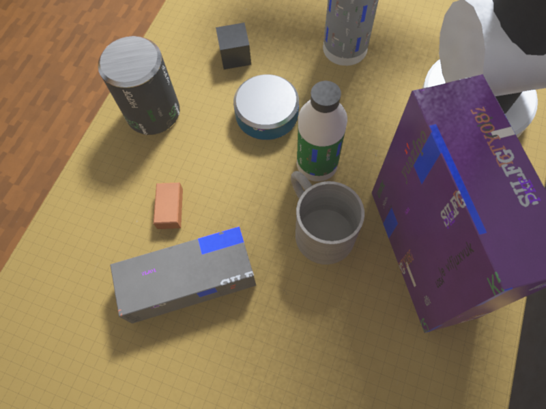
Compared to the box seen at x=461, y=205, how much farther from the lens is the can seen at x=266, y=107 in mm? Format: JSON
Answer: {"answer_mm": 241}
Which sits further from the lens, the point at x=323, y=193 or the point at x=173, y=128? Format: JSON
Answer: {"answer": "point at x=173, y=128"}
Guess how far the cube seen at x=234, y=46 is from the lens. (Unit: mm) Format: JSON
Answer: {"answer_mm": 632}
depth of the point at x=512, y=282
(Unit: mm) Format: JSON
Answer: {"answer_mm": 328}
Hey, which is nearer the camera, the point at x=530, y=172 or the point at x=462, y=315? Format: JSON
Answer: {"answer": "point at x=530, y=172"}
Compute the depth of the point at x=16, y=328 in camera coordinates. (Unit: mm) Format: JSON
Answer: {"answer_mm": 532}
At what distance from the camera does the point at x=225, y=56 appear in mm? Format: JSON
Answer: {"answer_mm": 643}
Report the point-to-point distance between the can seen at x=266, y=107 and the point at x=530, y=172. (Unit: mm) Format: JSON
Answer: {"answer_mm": 330}
